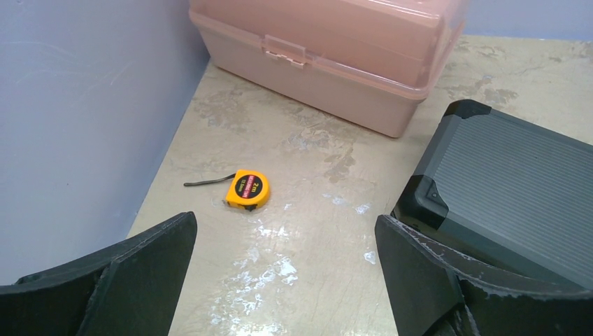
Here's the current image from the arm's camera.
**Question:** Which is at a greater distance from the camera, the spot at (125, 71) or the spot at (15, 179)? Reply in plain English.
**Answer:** Between the spot at (125, 71) and the spot at (15, 179), the object deeper in the scene is the spot at (125, 71).

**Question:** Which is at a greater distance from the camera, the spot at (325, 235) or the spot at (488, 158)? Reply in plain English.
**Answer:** Between the spot at (325, 235) and the spot at (488, 158), the object deeper in the scene is the spot at (325, 235).

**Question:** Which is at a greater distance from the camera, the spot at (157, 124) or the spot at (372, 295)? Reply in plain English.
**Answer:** Between the spot at (157, 124) and the spot at (372, 295), the object deeper in the scene is the spot at (157, 124).

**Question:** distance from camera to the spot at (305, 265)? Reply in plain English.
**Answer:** The distance from the camera to the spot at (305, 265) is 389 millimeters.

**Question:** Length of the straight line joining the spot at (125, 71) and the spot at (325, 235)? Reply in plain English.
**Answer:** The real-world distance between the spot at (125, 71) and the spot at (325, 235) is approximately 367 millimeters.

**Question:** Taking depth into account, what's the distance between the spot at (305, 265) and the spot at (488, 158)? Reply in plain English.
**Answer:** The Euclidean distance from the spot at (305, 265) to the spot at (488, 158) measures 259 millimeters.

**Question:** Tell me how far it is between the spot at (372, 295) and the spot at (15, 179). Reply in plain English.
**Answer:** The spot at (372, 295) and the spot at (15, 179) are 400 millimeters apart.

